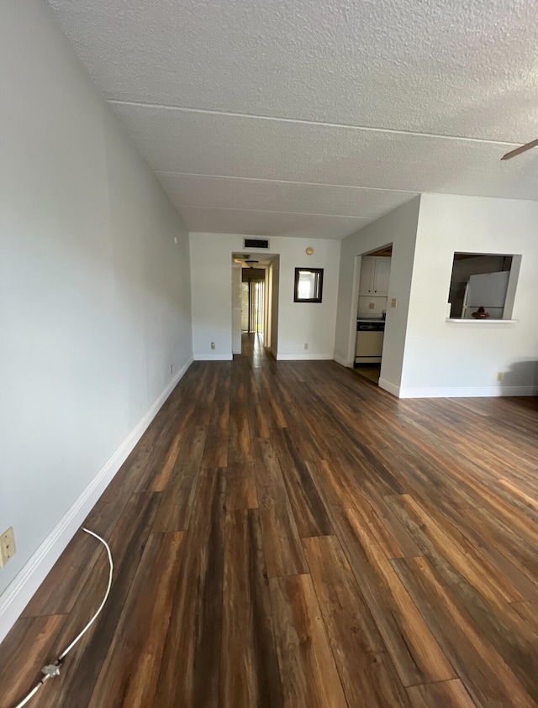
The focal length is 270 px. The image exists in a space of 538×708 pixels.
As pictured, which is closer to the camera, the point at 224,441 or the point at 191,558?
the point at 191,558

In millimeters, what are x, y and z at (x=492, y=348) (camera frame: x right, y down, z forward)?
(2906, -66, 3510)

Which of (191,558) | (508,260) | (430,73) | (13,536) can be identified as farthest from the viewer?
(508,260)

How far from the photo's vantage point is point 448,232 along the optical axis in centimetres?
320

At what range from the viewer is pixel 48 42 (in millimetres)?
1182

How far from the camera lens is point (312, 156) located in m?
2.32

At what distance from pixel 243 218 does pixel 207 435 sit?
3.22 m

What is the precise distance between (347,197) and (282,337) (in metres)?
2.85

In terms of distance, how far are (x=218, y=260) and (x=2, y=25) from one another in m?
4.16

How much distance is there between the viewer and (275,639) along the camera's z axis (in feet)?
3.10

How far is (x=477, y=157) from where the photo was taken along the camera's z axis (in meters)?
2.30

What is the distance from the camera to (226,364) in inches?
203

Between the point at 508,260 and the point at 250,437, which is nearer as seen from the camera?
the point at 250,437

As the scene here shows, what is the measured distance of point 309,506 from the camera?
1.59 metres

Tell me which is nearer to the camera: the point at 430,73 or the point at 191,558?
the point at 191,558

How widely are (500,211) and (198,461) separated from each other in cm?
431

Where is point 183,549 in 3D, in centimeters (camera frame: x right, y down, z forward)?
(-41, 94, 129)

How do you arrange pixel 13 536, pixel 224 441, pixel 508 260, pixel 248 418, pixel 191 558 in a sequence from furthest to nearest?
pixel 508 260, pixel 248 418, pixel 224 441, pixel 191 558, pixel 13 536

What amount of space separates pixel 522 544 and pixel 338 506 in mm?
901

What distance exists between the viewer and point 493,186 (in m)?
2.86

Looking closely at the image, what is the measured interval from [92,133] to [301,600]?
2572mm

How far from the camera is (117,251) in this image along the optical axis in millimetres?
1875

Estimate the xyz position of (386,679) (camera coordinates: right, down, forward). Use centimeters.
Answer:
(37, 102, 84)
